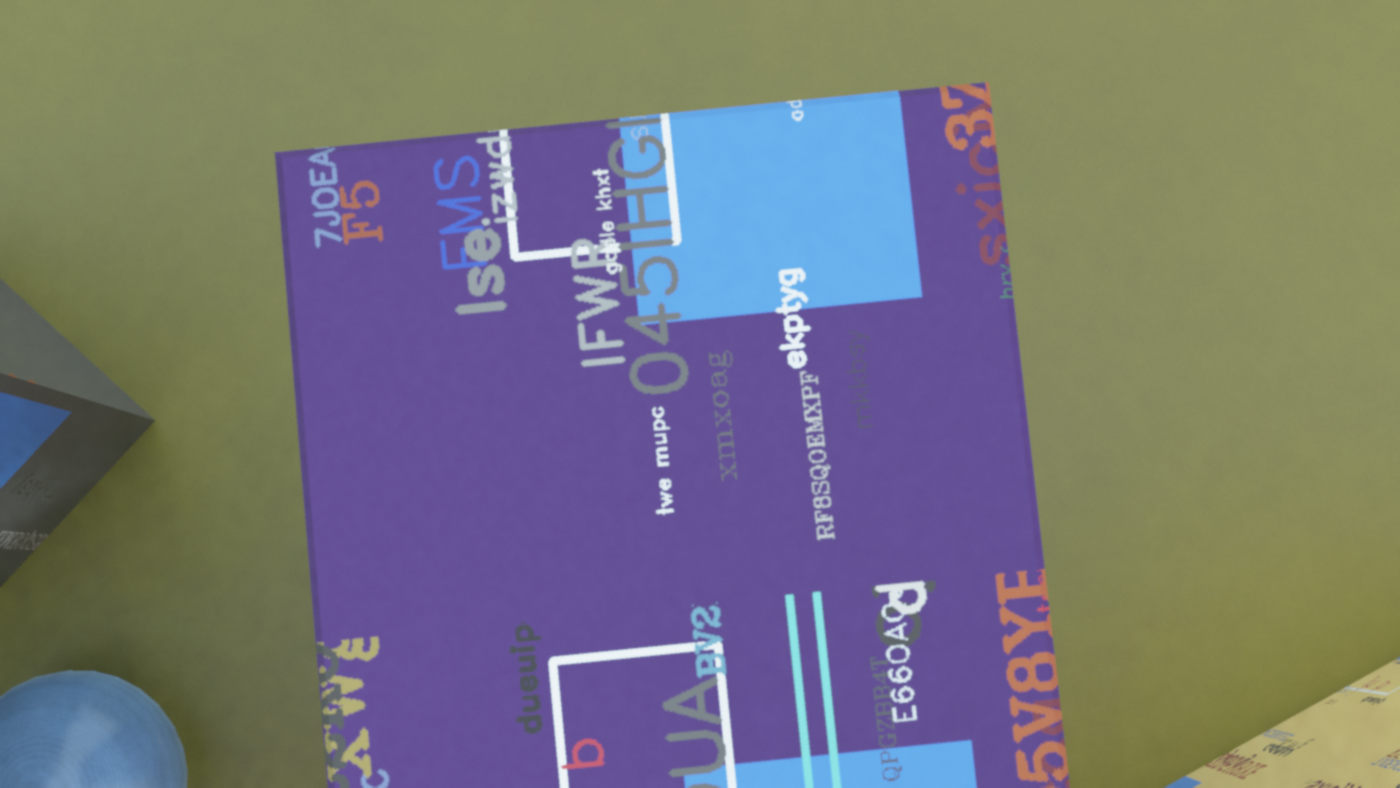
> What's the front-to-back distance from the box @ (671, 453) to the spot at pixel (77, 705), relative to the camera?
14.6 cm.
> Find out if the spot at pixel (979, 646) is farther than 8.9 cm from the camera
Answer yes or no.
Yes
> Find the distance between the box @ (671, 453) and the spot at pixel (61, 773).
About 18.0 cm apart.
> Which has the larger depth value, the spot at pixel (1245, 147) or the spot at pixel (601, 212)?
I'd go with the spot at pixel (1245, 147).
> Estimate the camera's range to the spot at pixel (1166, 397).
Somewhere near 38.2 cm.
